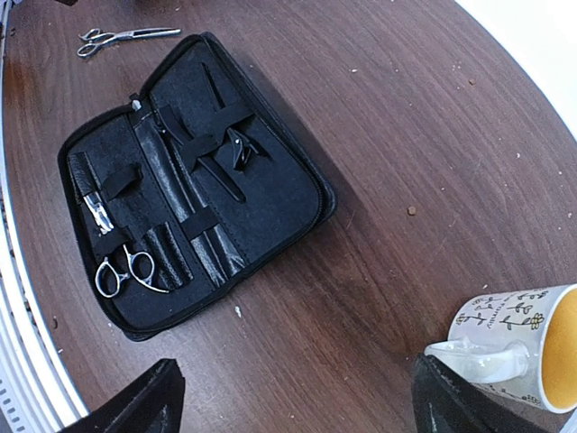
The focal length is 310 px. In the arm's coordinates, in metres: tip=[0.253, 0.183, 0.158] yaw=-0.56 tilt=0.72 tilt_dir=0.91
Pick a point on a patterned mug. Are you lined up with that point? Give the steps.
Patterned mug: at (509, 343)
Going straight down, the gripper lands at: (281, 338)
Gap right in the picture ≈ 0.144 m
Gap up in the picture ≈ -0.012 m
Picture right, in the arm's axes = (cos(yaw), sin(yaw)) = (cos(-0.56), sin(-0.56)) = (0.847, -0.531)
Picture up, in the arm's axes = (-sin(yaw), cos(yaw)) = (0.531, 0.847)
Move = gap right × picture right + gap up × picture up = 0.144 × (0.847, -0.531) + (-0.012) × (0.531, 0.847) = (0.116, -0.087) m
New position = tip + move = (0.253, 0.183) + (0.116, -0.087) = (0.369, 0.096) m
Length of the move = √(0.116² + (-0.087)²) = 0.145 m
Lined up (within 0.02 m)? 0.145 ≥ 0.02, so no
